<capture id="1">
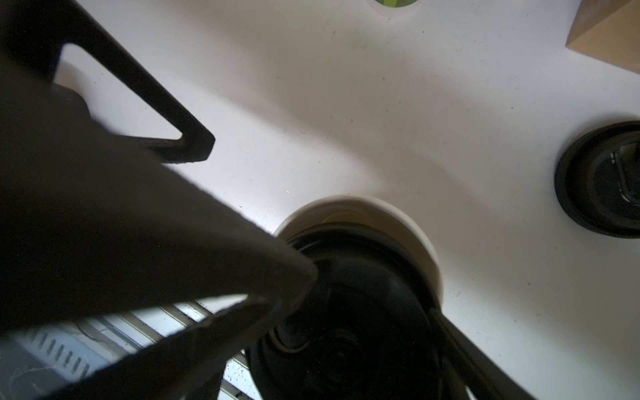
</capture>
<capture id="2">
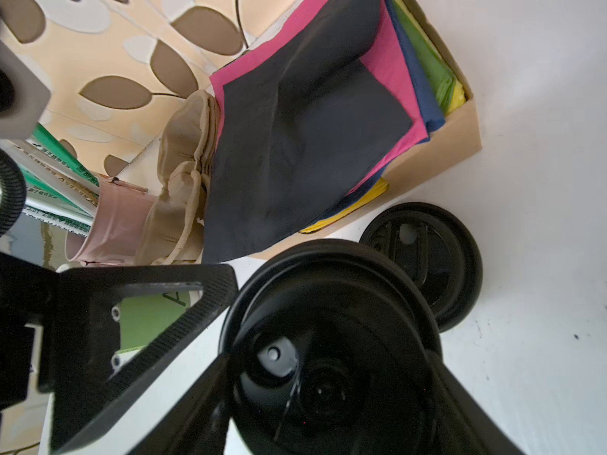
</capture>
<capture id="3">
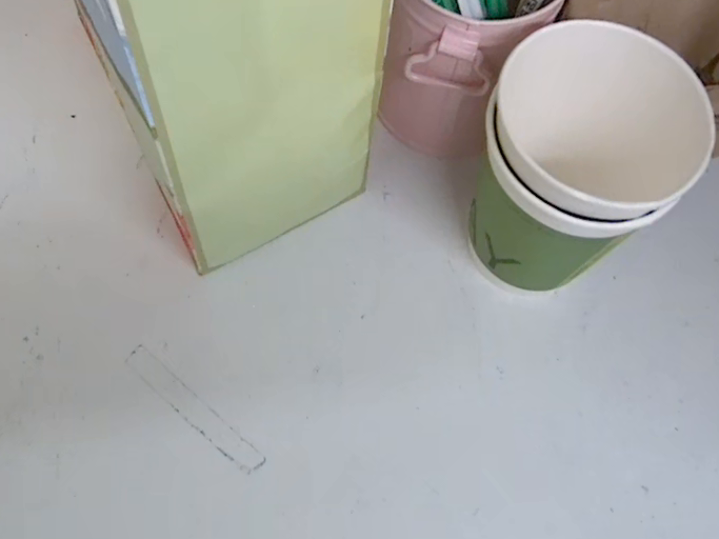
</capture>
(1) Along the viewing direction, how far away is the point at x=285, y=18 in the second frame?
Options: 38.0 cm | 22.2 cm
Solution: 38.0 cm
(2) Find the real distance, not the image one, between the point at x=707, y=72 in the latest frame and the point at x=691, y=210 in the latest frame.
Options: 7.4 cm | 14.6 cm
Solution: 7.4 cm
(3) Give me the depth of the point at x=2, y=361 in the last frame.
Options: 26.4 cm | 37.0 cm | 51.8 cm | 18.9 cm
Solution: 37.0 cm
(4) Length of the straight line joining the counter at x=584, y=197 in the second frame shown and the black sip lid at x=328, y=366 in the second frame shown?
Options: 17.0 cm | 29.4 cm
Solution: 17.0 cm
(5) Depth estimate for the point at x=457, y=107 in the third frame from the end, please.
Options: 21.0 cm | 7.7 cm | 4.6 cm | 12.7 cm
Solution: 21.0 cm
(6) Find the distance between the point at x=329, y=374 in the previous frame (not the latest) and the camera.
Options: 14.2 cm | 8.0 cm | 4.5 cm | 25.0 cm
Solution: 8.0 cm
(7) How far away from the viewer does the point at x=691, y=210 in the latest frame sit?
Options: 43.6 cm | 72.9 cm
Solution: 43.6 cm
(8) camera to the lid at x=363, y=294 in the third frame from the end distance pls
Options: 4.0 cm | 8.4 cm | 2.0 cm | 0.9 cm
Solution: 8.4 cm
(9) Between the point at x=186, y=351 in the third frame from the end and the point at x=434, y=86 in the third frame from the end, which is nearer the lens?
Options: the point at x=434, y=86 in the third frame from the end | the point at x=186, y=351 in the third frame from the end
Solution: the point at x=186, y=351 in the third frame from the end
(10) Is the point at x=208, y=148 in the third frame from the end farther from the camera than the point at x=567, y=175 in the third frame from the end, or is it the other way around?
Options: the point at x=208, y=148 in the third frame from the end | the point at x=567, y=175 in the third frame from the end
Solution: the point at x=567, y=175 in the third frame from the end
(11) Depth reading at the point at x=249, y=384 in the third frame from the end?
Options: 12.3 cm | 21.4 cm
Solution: 21.4 cm
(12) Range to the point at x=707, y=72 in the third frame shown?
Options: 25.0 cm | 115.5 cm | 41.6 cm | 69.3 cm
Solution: 41.6 cm
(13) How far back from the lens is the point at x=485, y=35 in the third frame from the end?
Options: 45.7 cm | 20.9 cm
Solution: 20.9 cm
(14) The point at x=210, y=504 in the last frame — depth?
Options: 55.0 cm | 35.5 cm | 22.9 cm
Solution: 35.5 cm
